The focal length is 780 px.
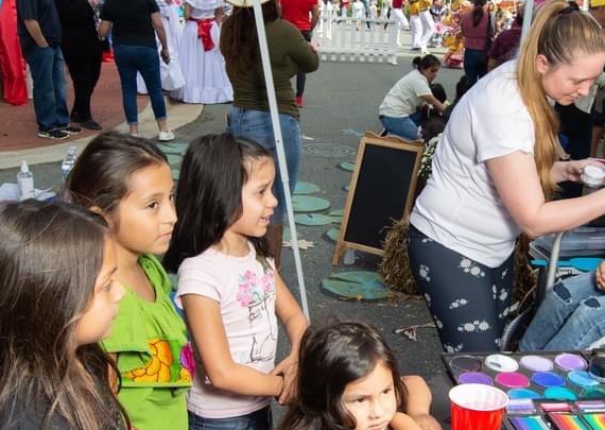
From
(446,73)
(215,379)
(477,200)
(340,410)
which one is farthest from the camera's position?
(446,73)

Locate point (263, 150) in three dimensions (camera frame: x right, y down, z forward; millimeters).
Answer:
(-114, -192, 2356)

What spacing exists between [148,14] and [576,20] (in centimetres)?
670

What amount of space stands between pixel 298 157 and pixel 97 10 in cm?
1014

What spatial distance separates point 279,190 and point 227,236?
3713 millimetres

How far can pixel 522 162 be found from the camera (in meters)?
2.41

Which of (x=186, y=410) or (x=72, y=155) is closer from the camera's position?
(x=186, y=410)

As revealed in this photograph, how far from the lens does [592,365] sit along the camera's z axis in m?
2.04

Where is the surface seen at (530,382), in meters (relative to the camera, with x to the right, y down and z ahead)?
(0.60, 0.44, 2.01)

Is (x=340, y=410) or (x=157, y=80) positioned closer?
(x=340, y=410)

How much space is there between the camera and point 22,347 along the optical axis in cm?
160

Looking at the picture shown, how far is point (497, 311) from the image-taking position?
2.75 metres

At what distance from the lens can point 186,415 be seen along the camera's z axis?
6.99 ft

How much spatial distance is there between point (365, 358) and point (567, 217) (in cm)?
97

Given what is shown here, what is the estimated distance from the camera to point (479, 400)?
5.64 ft

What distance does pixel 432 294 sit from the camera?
9.01 ft

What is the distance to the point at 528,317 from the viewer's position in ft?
11.1

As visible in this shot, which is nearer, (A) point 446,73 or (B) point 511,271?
(B) point 511,271

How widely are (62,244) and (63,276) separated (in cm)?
7

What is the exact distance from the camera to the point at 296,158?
557cm

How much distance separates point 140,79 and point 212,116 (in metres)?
2.24

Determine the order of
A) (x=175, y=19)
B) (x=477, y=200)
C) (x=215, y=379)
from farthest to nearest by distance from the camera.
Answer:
1. (x=175, y=19)
2. (x=477, y=200)
3. (x=215, y=379)

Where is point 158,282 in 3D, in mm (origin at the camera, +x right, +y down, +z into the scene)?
(-397, 189, 2194)
